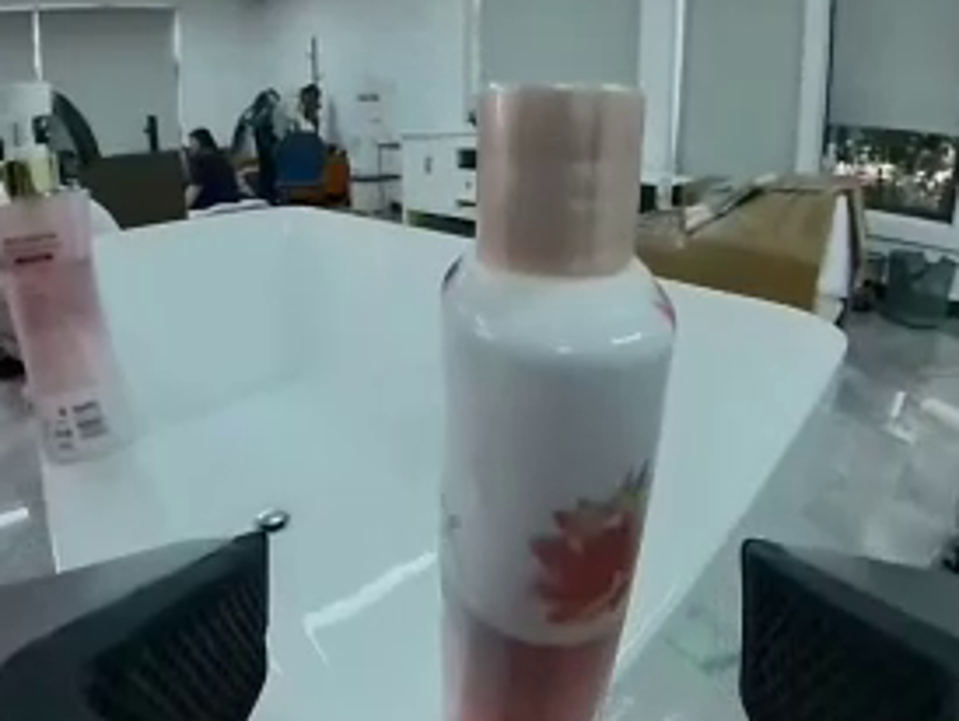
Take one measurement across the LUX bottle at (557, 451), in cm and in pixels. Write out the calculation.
Physical size ≈ 4.0 cm
Edges: (442, 451), (656, 451)
Size in pixels = 656 - 442 = 214 px
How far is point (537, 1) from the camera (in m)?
3.688
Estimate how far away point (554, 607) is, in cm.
9.4
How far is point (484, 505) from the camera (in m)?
0.095
